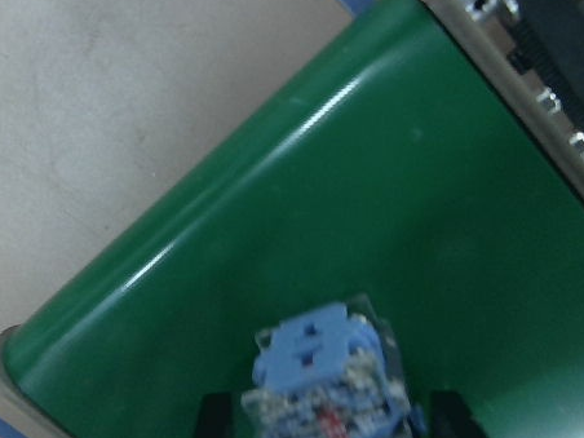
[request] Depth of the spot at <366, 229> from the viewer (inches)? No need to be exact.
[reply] I'd estimate 6 inches.
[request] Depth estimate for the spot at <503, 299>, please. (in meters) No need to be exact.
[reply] About 0.15 meters.
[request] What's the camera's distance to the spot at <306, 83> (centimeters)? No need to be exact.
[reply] That's 14 centimeters.
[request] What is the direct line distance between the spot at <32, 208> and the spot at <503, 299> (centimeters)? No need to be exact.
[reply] Approximately 17 centimeters.
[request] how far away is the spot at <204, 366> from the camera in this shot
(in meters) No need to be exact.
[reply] 0.16 meters from the camera.
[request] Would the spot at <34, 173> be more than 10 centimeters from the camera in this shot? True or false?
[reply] true
